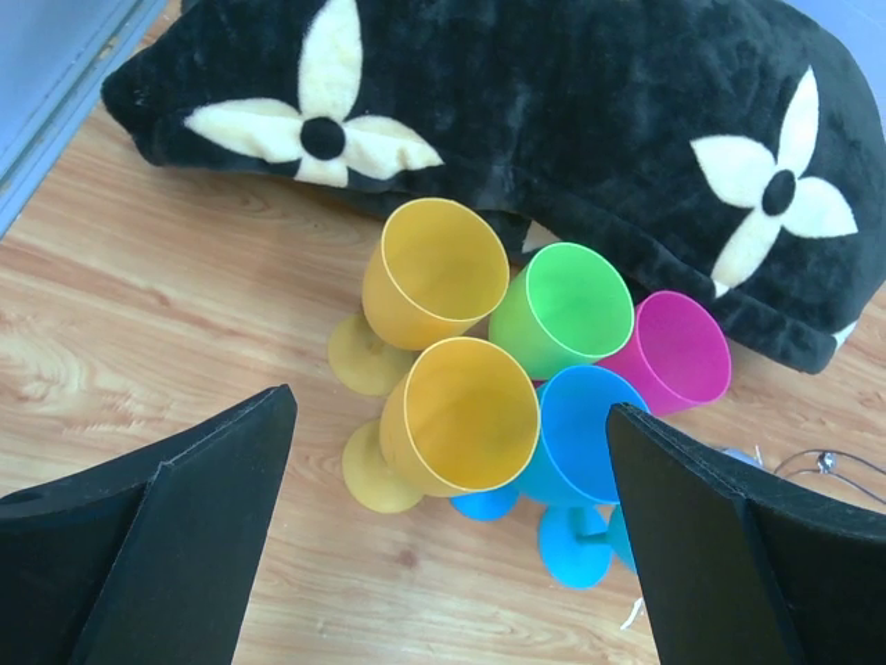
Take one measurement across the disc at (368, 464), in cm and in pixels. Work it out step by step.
Actual size ≈ 6.8 cm
Endpoints: (352, 436), (396, 511)
Size in the image = √((396 − 352)² + (511 − 436)²) = 87 px
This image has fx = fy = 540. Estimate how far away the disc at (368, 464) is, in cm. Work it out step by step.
Distance from the camera = focal length × actual size / size in the image = 540 × 6.8 / 87 = 42.2 cm
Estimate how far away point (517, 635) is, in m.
0.419
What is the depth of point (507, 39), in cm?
36.0
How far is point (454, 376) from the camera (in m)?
0.343
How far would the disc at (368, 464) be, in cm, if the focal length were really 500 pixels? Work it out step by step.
Distance from the camera = focal length × actual size / size in the image = 500 × 6.8 / 87 = 39.1 cm
